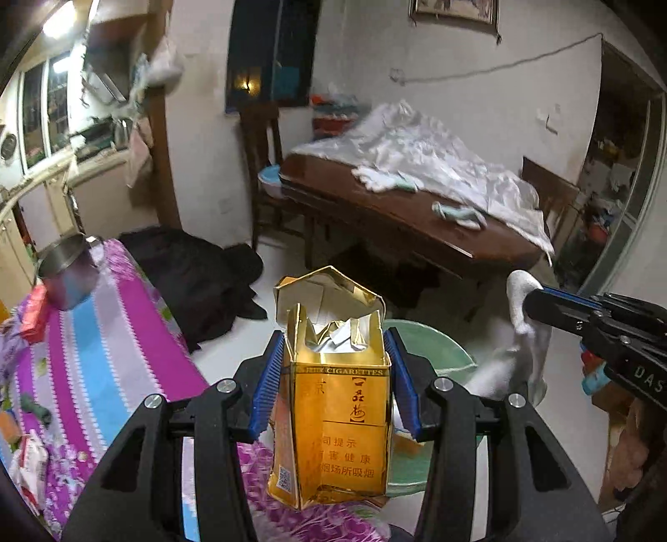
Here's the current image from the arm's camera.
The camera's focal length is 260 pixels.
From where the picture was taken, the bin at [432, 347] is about 14.5 inches away.
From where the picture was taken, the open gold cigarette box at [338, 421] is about 3.6 inches away.
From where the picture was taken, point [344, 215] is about 27.2 inches away.
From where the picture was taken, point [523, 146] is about 42.8 inches away.
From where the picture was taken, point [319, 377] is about 3.8 inches away.
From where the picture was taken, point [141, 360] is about 10.1 inches away.
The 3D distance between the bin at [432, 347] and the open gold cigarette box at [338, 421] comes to 12.6 inches.
